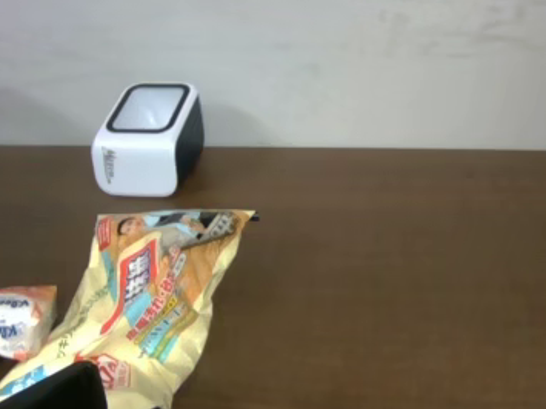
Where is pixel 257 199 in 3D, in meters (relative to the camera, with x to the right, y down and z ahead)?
(-0.014, -0.006, 0.528)

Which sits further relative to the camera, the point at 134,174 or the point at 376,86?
the point at 376,86

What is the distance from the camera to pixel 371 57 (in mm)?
569

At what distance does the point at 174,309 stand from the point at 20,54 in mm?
483

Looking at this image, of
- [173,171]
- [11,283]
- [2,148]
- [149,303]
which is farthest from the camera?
[2,148]

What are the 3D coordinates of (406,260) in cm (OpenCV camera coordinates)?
(11.3, 4.7, 41.0)

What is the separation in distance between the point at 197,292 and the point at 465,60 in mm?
403

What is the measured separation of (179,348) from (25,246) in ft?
0.779

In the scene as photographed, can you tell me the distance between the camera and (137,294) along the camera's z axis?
0.344 meters

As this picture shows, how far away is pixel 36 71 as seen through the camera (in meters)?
0.670

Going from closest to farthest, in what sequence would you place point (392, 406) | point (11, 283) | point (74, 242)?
point (392, 406), point (11, 283), point (74, 242)

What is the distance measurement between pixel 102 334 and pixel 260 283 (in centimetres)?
12.2

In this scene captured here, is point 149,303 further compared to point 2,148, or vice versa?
point 2,148

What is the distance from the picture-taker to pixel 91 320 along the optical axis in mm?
346

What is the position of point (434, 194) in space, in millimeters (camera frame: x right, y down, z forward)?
(170, -10, 505)

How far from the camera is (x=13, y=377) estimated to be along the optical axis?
0.298 m

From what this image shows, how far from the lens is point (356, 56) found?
57.3cm

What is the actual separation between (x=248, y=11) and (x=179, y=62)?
10.8cm

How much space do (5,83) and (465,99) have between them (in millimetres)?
578

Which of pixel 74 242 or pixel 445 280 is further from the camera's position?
pixel 74 242

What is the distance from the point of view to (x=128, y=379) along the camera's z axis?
0.281 meters

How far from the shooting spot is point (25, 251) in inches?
18.94

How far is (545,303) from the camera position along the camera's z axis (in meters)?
0.346
